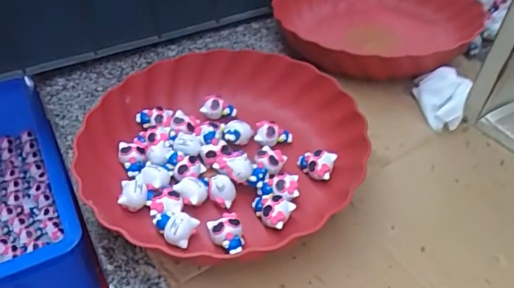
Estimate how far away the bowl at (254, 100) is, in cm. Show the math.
Opposite edges: (74, 152), (371, 152)
True size ≈ 26.2 cm
Apparent size = 371 − 74 = 297 px
Focal length ≈ 470 px
Depth = focal length × true size / apparent size = 470 × 26.2 / 297 = 41.5 cm
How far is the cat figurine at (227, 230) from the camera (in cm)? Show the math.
Opposite edges: (224, 212), (239, 252)
True size ≈ 3.3 cm
Apparent size = √((239 − 224)² + (252 − 212)²) = 43 px
Depth = focal length × true size / apparent size = 470 × 3.3 / 43 = 36.1 cm
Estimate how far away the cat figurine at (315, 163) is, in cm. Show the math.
Opposite edges: (296, 163), (334, 163)
True size ≈ 3.3 cm
Apparent size = 334 − 296 = 38 px
Depth = focal length × true size / apparent size = 470 × 3.3 / 38 = 40.8 cm
